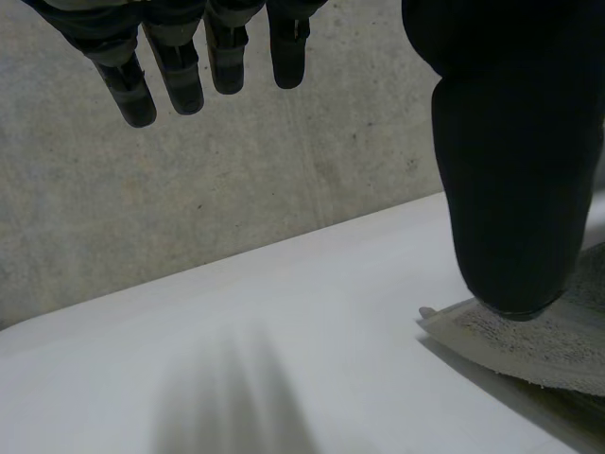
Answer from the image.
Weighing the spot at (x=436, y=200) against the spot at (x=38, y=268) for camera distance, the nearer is the spot at (x=38, y=268).
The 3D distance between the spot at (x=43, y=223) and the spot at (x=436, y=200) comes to 0.681 m.
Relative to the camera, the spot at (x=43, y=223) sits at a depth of 0.574 m.
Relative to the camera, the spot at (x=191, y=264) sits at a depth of 0.646 m.
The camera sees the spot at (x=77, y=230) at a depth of 0.588 m.
